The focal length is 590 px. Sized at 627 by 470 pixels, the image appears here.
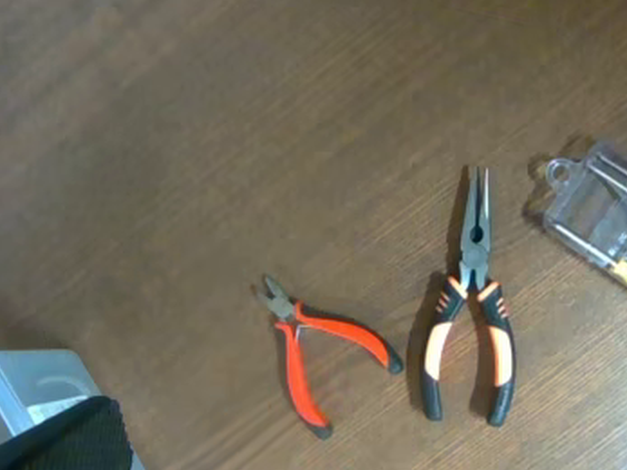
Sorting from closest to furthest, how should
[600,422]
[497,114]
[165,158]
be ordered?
[600,422] < [497,114] < [165,158]

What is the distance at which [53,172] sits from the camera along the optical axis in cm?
46.9

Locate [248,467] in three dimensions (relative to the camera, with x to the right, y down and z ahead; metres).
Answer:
(-0.041, 0.156, 0.409)

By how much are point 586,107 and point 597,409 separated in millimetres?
202

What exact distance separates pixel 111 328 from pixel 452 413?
9.70 inches

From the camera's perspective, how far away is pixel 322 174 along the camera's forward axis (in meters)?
0.418

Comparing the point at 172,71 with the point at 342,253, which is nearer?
the point at 342,253

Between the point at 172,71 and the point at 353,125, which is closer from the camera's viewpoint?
the point at 353,125

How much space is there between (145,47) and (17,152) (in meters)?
0.125

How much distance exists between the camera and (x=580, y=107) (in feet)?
1.239

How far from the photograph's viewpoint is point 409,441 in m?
0.384

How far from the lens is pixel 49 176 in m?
0.469

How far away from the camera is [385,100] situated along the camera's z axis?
0.412m

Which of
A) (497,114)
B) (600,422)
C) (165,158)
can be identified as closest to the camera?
(600,422)

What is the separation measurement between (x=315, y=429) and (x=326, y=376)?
34mm

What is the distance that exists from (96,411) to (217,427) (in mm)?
341

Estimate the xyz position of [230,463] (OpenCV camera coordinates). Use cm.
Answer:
(-5.4, 15.4, 41.3)

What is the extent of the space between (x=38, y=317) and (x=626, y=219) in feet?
1.369

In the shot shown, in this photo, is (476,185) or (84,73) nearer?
(476,185)

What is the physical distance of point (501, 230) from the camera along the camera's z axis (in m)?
0.383

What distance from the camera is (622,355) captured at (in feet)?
1.166

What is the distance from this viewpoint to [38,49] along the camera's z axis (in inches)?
19.05

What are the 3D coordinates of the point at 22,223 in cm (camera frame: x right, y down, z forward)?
(-21.1, -0.9, 47.0)
